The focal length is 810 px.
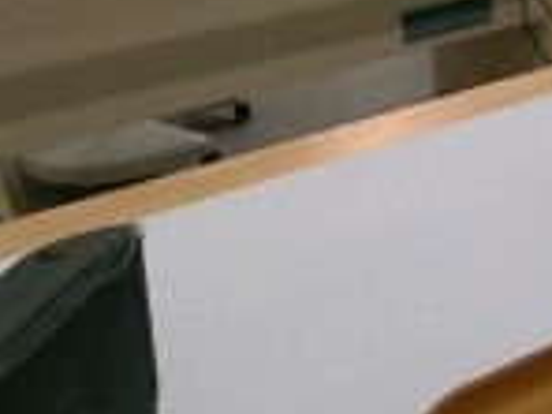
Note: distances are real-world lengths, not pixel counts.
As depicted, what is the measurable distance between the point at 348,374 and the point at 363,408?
19mm

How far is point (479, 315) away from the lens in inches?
11.71

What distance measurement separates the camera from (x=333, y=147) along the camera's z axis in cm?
51.5

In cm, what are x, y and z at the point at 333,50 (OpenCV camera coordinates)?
(11.2, -29.2, 152.1)

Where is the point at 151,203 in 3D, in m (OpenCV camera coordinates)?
(-0.068, -0.002, 0.482)

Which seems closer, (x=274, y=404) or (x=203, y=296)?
(x=274, y=404)

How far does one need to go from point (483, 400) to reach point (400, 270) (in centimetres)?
10.1

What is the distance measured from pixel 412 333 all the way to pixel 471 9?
1.384 m

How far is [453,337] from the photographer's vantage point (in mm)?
289

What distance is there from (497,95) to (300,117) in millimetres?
1674

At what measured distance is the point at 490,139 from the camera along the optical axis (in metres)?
0.443

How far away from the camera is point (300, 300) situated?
13.06 inches

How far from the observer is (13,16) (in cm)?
133.0

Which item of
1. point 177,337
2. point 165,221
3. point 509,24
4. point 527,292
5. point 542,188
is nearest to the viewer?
point 527,292

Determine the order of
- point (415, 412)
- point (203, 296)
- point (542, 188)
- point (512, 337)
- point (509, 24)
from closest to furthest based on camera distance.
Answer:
point (415, 412) < point (512, 337) < point (203, 296) < point (542, 188) < point (509, 24)

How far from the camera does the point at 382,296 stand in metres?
0.323

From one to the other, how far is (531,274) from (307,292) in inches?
3.61

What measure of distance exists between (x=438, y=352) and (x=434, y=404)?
0.027 meters

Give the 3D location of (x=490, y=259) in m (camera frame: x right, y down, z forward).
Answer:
(0.090, 0.022, 0.332)

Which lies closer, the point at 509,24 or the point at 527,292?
the point at 527,292

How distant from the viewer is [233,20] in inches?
56.54

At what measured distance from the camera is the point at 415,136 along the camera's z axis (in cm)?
46.5

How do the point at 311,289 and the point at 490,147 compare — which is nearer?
the point at 311,289
